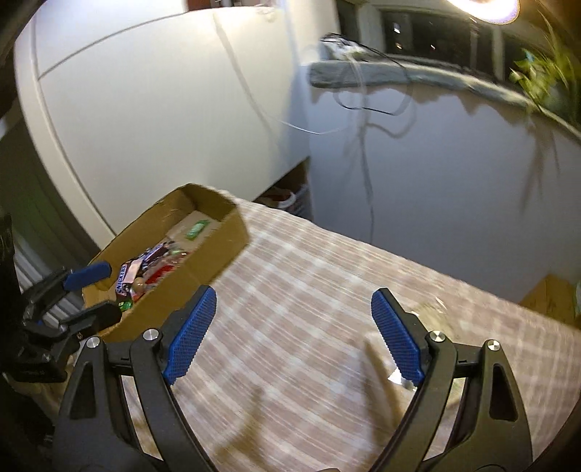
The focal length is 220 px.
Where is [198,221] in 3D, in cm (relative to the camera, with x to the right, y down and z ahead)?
(-16.0, -1.4, 36.1)

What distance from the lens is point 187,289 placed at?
0.804ft

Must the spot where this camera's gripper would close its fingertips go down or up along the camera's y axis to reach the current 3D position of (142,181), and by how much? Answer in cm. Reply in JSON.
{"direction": "up", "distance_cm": 12.7}

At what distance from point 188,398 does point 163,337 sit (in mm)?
178

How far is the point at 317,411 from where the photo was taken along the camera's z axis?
153mm

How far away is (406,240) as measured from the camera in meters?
0.703

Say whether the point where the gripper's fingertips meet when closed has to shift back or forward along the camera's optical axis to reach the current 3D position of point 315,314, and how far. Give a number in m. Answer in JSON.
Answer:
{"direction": "forward", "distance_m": 0.097}

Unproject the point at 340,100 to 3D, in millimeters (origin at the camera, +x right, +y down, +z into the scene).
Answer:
(136, -361, 539)

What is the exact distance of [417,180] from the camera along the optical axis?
54.7 centimetres

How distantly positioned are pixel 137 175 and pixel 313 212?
71.4cm

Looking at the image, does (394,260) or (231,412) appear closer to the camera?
(231,412)

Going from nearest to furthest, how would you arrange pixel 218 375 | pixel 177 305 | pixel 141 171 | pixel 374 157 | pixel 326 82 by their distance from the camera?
1. pixel 218 375
2. pixel 177 305
3. pixel 141 171
4. pixel 326 82
5. pixel 374 157

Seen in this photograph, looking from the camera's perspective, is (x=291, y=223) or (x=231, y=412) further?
(x=291, y=223)

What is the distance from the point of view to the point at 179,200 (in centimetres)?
36.5

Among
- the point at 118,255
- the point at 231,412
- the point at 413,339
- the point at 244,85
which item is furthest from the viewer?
the point at 244,85

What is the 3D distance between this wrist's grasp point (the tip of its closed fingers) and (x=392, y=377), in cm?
11.7

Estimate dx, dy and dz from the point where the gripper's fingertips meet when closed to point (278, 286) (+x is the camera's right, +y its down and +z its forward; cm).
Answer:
(-1.7, 3.1, 13.0)

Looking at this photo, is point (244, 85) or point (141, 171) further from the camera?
point (244, 85)

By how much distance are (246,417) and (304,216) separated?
797mm

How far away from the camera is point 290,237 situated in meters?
0.309

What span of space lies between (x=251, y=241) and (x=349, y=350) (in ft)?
0.656

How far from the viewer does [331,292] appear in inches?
9.49

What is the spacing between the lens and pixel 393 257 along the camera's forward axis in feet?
0.849

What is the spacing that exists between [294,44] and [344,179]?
468 mm

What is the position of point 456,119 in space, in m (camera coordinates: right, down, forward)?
(0.386, -0.259, 0.371)

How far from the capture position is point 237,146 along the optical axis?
504mm

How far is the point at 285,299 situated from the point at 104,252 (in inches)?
12.00
